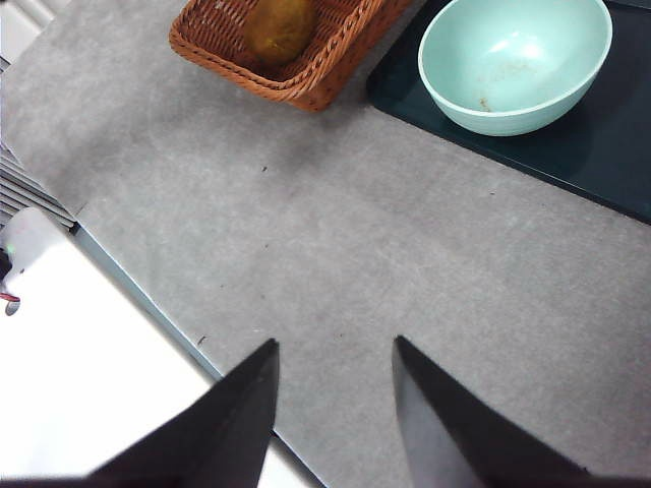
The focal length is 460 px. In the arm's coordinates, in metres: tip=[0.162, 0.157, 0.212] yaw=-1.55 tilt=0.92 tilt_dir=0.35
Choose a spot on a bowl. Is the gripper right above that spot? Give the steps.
Bowl: at (505, 65)
Where the gripper would land: (452, 427)
Offset right in the picture ≈ 0.071 m
Offset up in the picture ≈ 0.261 m
Picture right, in the arm's axes = (cos(yaw), sin(yaw)) = (cos(-1.55), sin(-1.55)) = (0.021, -1.000)
Picture up, in the arm's axes = (-sin(yaw), cos(yaw)) = (1.000, 0.021)
Move = offset right * picture right + offset up * picture up = 0.071 * (0.021, -1.000) + 0.261 * (1.000, 0.021) = (0.262, -0.066) m
Goal = tip + move = (0.162, 0.157) + (0.262, -0.066) = (0.424, 0.091) m
Length of the move = sqrt(0.262^2 + (-0.066)^2) = 0.270 m
Lined up (within 0.02 m)? 0.270 >= 0.02, so no
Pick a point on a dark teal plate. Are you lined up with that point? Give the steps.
Dark teal plate: at (593, 153)
Where the gripper would land: (452, 427)
Offset right in the picture ≈ 0.115 m
Offset up in the picture ≈ 0.171 m
Picture right, in the arm's axes = (cos(yaw), sin(yaw)) = (cos(-1.55), sin(-1.55)) = (0.021, -1.000)
Picture up, in the arm's axes = (-sin(yaw), cos(yaw)) = (1.000, 0.021)
Move = offset right * picture right + offset up * picture up = 0.115 * (0.021, -1.000) + 0.171 * (1.000, 0.021) = (0.173, -0.111) m
Goal = tip + move = (0.162, 0.157) + (0.173, -0.111) = (0.335, 0.046) m
Length of the move = sqrt(0.173^2 + (-0.111)^2) = 0.206 m
Lined up (within 0.02 m)? 0.206 >= 0.02, so no
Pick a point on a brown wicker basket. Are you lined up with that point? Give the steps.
Brown wicker basket: at (206, 35)
Where the gripper would land: (452, 427)
Offset right in the picture ≈ -0.191 m
Offset up in the picture ≈ 0.362 m
Picture right, in the arm's axes = (cos(yaw), sin(yaw)) = (cos(-1.55), sin(-1.55)) = (0.021, -1.000)
Picture up, in the arm's axes = (-sin(yaw), cos(yaw)) = (1.000, 0.021)
Move = offset right * picture right + offset up * picture up = -0.191 * (0.021, -1.000) + 0.362 * (1.000, 0.021) = (0.358, 0.199) m
Goal = tip + move = (0.162, 0.157) + (0.358, 0.199) = (0.520, 0.356) m
Length of the move = sqrt(0.358^2 + 0.199^2) = 0.410 m
Lined up (within 0.02 m)? 0.410 >= 0.02, so no
